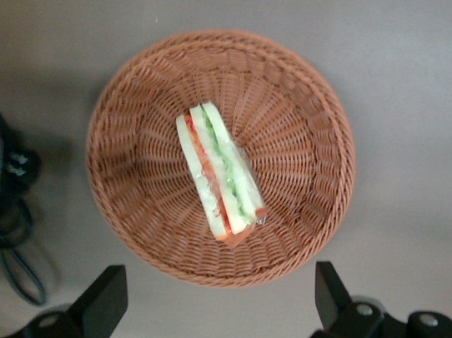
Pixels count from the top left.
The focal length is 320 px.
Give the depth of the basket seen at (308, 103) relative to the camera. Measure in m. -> 0.354 metres, roughly.
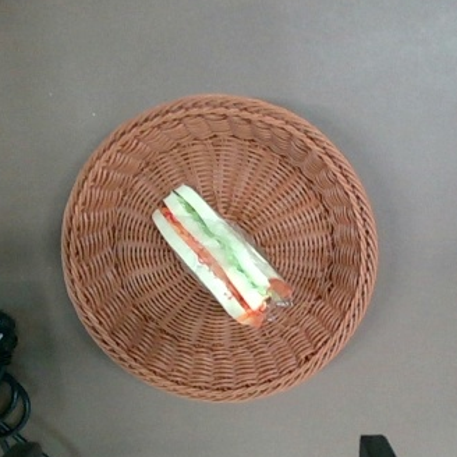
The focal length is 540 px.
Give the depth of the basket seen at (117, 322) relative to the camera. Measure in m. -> 0.536 metres, roughly.
